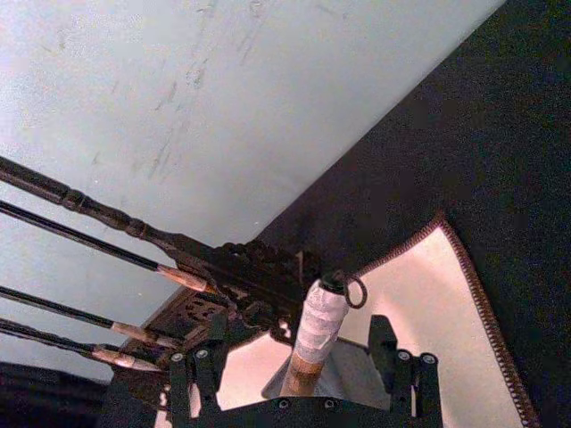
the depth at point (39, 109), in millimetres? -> about 354 mm
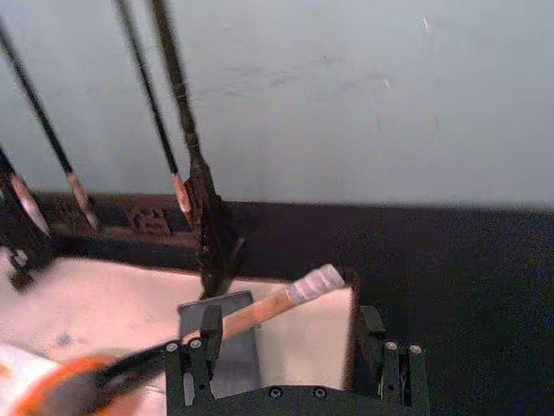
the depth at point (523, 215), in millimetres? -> about 382 mm
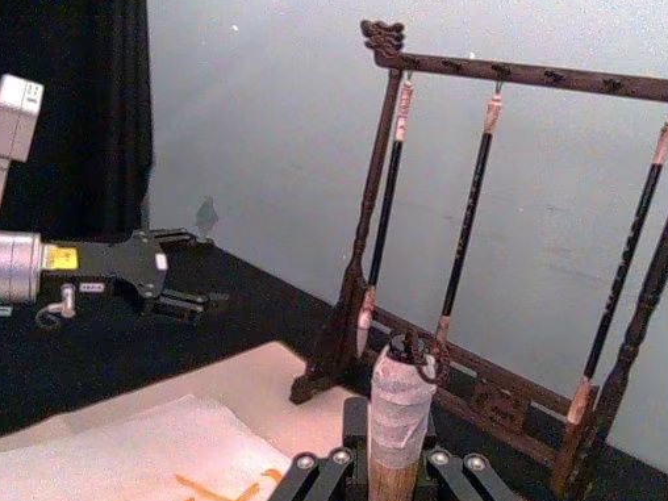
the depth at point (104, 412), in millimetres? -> about 474 mm
